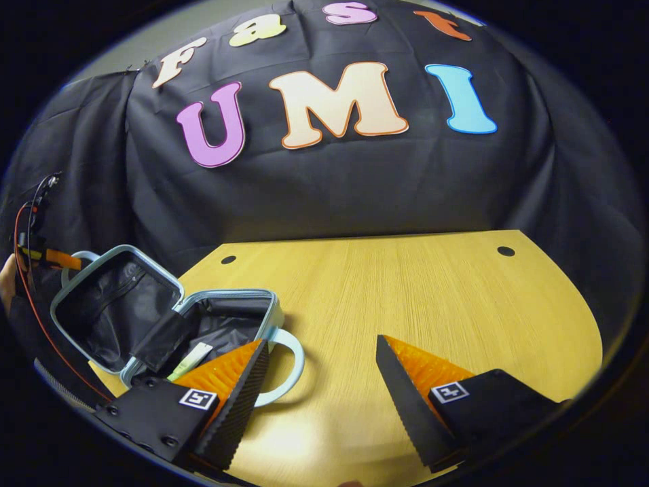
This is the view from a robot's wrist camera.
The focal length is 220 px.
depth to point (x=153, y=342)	10.8 in
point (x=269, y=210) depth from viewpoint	27.1 in
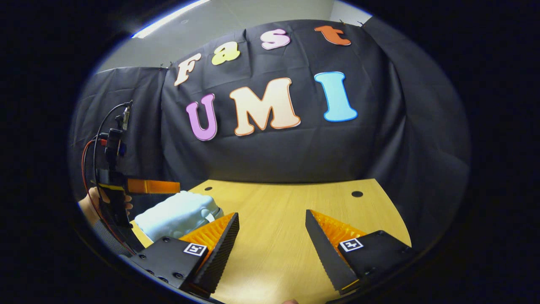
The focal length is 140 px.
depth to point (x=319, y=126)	24.4 in
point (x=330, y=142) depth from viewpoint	24.5 in
